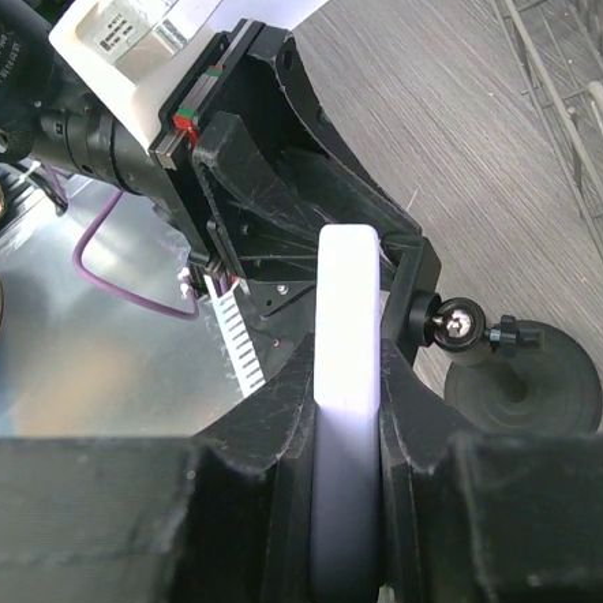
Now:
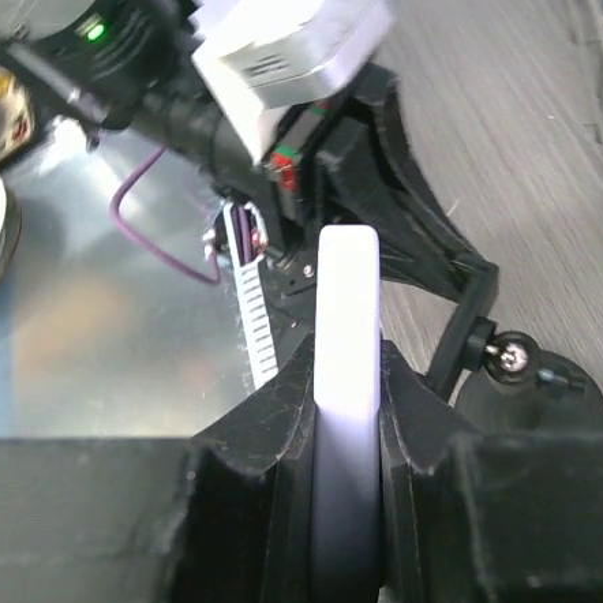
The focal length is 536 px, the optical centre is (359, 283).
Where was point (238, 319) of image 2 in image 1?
[223, 349]
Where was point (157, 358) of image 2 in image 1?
[151, 402]
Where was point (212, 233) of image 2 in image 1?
[186, 271]
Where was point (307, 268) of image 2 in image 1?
[280, 285]
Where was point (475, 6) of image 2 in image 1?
[401, 4]
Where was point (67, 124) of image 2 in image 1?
[36, 194]
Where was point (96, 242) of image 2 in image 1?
[77, 301]
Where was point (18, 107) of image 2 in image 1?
out of view
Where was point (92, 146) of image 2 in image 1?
[61, 209]
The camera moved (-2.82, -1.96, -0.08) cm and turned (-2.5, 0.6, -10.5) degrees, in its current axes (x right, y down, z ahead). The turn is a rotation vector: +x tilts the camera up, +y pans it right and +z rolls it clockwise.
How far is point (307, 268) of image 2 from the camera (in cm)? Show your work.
Same point in image 1: (280, 285)
Lens distortion: small
Corrected for the turn = (280, 285) rotated by (2.5, -0.6, 10.5) degrees = (277, 247)
Shift in x = 277 - 307 = -30 px
Pixels from centre = 277 - 359 = -82 px
Depth = (focal length * move right - pixels from centre * move ahead) / shift = (536 * (-2.82) - (-82) * (-0.08)) / (-30) = (-1511.52 - 6.56) / (-30) = -1518.08 / (-30) = 50.6 cm
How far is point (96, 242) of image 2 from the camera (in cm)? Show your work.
Same point in image 1: (77, 301)
Lens distortion: small
Corrected for the turn = (77, 301) rotated by (2.5, -0.6, 10.5) degrees = (73, 225)
Shift in x = 73 - 96 = -23 px
Pixels from centre = 73 - 359 = -286 px
Depth = (focal length * move right - pixels from centre * move ahead) / shift = (536 * (-2.82) - (-286) * (-0.08)) / (-23) = (-1511.52 - 22.88) / (-23) = -1534.4 / (-23) = 66.7 cm
